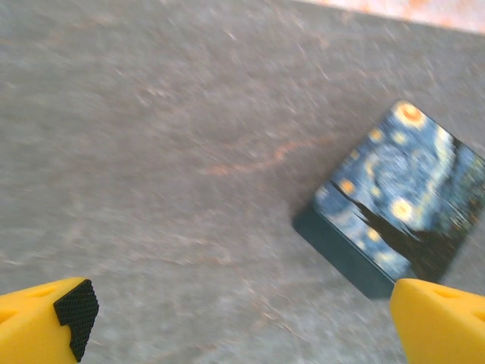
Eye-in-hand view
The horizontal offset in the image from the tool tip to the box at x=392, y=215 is 13.5 centimeters right.
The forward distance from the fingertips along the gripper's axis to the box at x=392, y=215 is 16.0 centimeters.
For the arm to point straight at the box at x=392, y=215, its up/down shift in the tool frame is 7.1 centimeters down.
